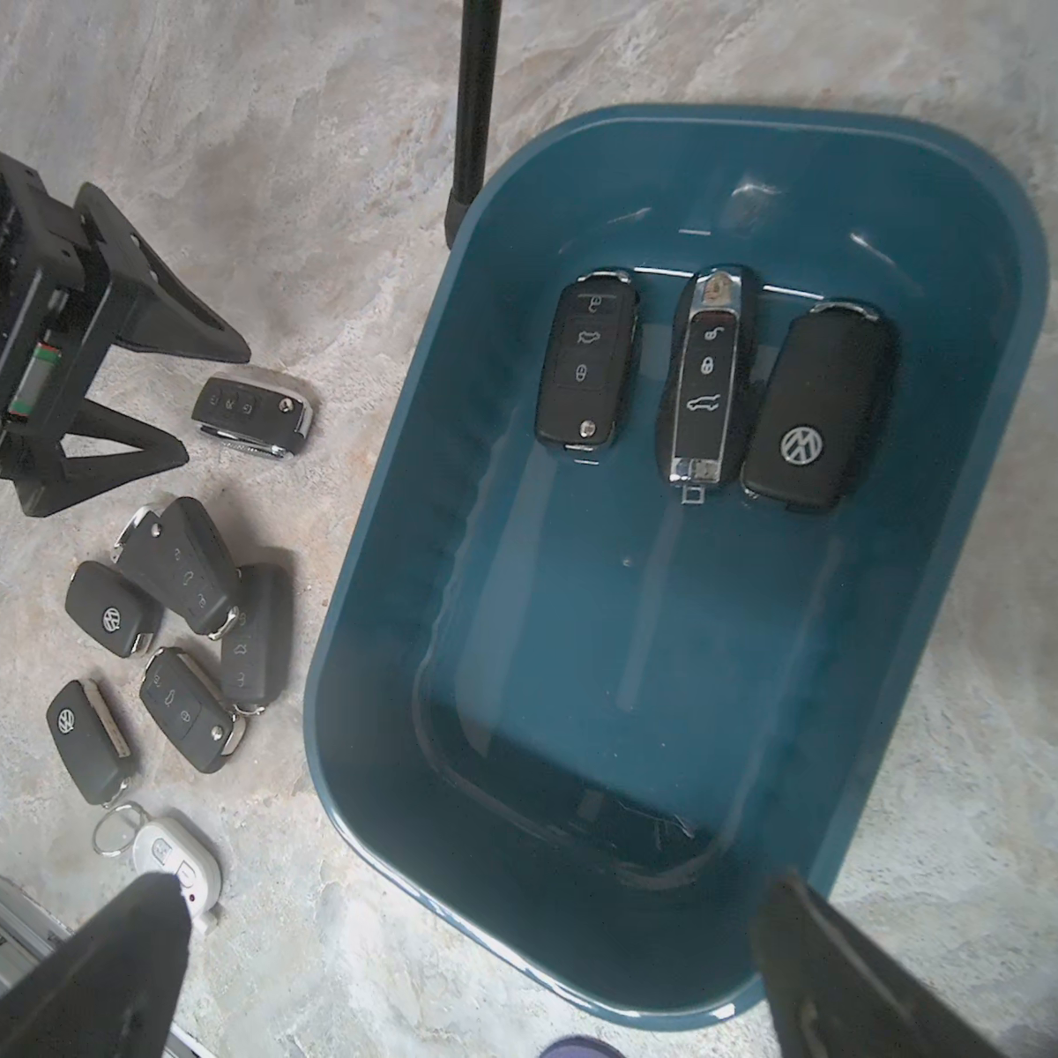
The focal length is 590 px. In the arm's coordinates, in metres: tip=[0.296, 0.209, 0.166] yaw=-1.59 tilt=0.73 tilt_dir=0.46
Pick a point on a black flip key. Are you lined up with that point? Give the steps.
Black flip key: at (204, 729)
Going straight down, the gripper lands at: (617, 759)
Gap right in the picture ≈ -0.203 m
Gap up in the picture ≈ 0.002 m
Picture right, in the arm's axes = (cos(yaw), sin(yaw)) = (cos(-1.59), sin(-1.59)) = (-0.019, -1.000)
Picture up, in the arm's axes = (-sin(yaw), cos(yaw)) = (1.000, -0.019)
Move = gap right × picture right + gap up × picture up = -0.203 × (-0.019, -1.000) + 0.002 × (1.000, -0.019) = (0.006, 0.203) m
New position = tip + move = (0.296, 0.209) + (0.006, 0.203) = (0.302, 0.412) m
Distance to move = √(0.006² + 0.203²) = 0.203 m
Lined up (within 0.02 m)? 0.203 ≥ 0.02, so no
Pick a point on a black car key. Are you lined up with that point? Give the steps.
Black car key: at (592, 336)
Going straight down, the gripper lands at: (617, 759)
Gap right in the picture ≈ -0.001 m
Gap up in the picture ≈ 0.154 m
Picture right, in the arm's axes = (cos(yaw), sin(yaw)) = (cos(-1.59), sin(-1.59)) = (-0.019, -1.000)
Picture up, in the arm's axes = (-sin(yaw), cos(yaw)) = (1.000, -0.019)
Move = gap right × picture right + gap up × picture up = -0.001 × (-0.019, -1.000) + 0.154 × (1.000, -0.019) = (0.154, -0.002) m
New position = tip + move = (0.296, 0.209) + (0.154, -0.002) = (0.450, 0.207) m
Distance to move = √(0.154² + (-0.002)²) = 0.154 m
Lined up (within 0.02 m)? 0.154 ≥ 0.02, so no
